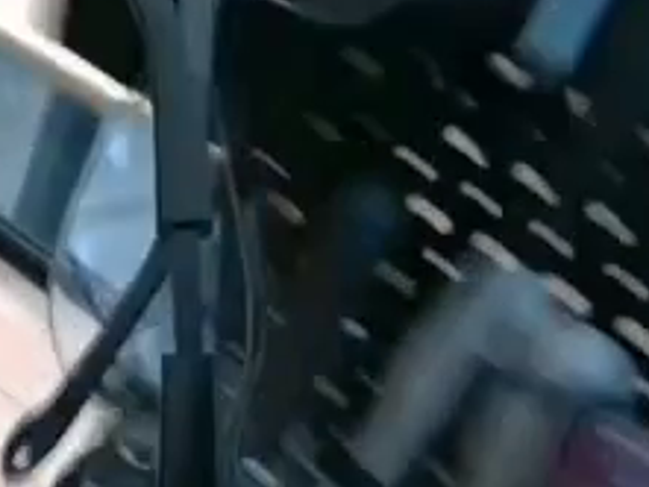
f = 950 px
Pixel (x=274, y=350) is at a depth of twelve inches.
The photo places pixel (x=365, y=432) at a depth of twelve inches.
Relative to the camera, pixel (x=374, y=247) sits at a depth of twelve inches.
Seen from the camera, pixel (x=441, y=429) lies at a depth of eleven inches.
